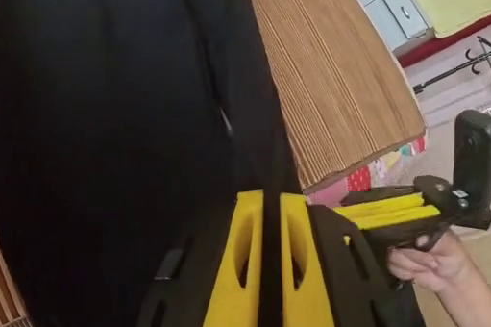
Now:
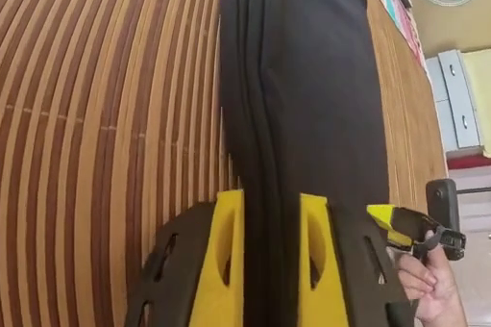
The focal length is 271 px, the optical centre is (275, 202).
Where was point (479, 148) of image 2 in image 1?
[430, 31]
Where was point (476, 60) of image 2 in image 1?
out of view
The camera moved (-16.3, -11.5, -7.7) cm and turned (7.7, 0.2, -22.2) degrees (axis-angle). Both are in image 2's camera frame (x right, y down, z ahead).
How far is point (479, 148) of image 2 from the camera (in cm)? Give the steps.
Same point in image 1: (430, 31)
Lens distortion: too large to triangulate
Depth ~ 225.0 cm
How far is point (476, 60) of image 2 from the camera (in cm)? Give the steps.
Same point in image 1: out of view, so can't triangulate
Depth ~ 218.1 cm
